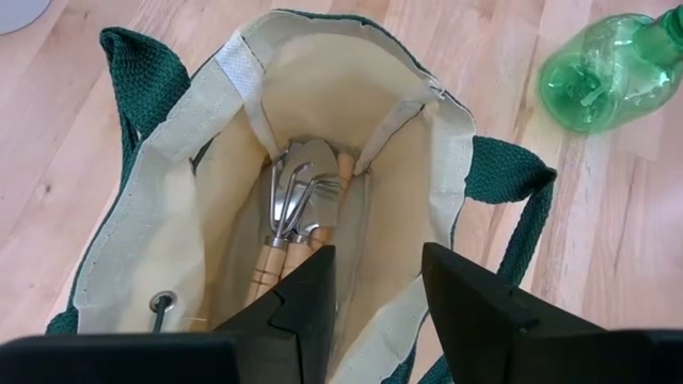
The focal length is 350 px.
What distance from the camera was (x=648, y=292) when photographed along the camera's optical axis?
0.288 m

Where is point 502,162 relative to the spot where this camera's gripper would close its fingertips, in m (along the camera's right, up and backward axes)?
(0.051, 0.032, -0.024)

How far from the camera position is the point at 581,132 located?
12.06 inches

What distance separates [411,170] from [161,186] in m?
0.117

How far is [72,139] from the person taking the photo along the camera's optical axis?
246mm

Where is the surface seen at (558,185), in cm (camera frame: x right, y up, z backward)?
(18.4, 0.9, -29.5)

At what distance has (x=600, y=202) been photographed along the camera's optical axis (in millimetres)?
298

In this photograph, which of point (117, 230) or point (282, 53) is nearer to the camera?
point (117, 230)

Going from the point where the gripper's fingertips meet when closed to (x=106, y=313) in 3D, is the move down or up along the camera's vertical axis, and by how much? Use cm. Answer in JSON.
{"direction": "down", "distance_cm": 2.2}

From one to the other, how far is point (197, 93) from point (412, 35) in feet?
0.760

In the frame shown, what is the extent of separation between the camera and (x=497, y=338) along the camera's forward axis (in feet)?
0.207

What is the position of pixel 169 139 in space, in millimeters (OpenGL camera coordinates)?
(-63, 20, -125)

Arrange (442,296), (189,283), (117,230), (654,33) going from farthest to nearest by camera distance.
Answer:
(654,33), (189,283), (117,230), (442,296)

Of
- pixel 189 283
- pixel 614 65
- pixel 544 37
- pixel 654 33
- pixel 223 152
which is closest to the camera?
pixel 189 283

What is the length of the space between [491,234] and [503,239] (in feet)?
0.035

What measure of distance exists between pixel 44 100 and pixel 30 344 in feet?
0.966

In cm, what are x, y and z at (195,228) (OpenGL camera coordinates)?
(-6.3, -1.4, -14.6)

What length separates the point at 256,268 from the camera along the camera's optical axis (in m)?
0.222

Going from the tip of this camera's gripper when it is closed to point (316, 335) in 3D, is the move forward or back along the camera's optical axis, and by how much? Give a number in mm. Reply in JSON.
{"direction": "back", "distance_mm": 37}

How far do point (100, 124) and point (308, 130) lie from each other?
155mm

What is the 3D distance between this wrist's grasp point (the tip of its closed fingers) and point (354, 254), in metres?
0.148

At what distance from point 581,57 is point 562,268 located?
170mm

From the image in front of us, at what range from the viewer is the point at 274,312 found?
0.064 metres

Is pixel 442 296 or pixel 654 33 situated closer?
pixel 442 296

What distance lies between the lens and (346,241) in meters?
0.256

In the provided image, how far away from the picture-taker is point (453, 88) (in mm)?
297

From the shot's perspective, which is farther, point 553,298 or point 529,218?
point 553,298
